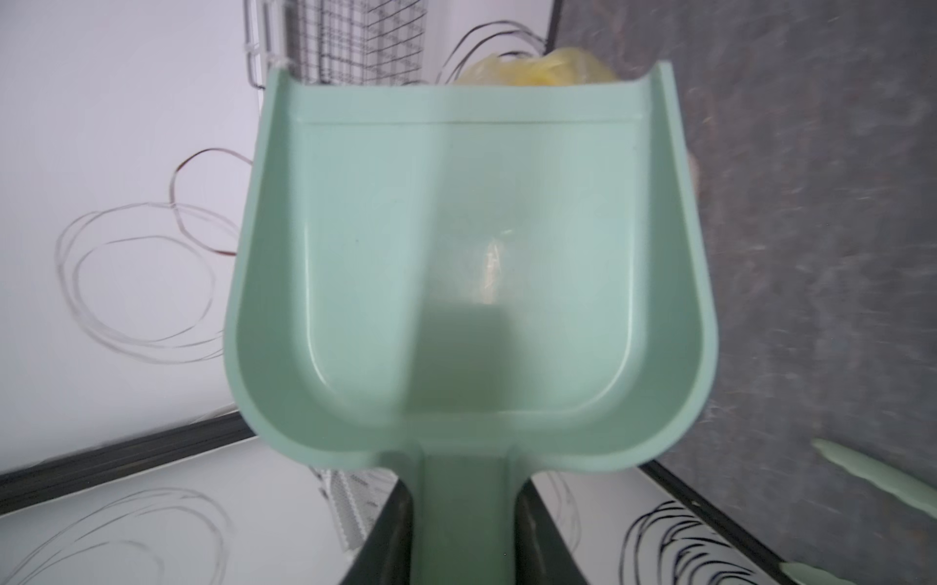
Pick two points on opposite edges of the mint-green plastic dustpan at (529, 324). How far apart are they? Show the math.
Actual size ≈ 13.9 cm
Opposite edges: (225, 331), (714, 321)
Size in pixels = sqrt((714 - 225)^2 + (331 - 321)^2) = 489 px
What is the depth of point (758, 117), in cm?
34.2
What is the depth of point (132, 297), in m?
0.387
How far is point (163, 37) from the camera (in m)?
0.329
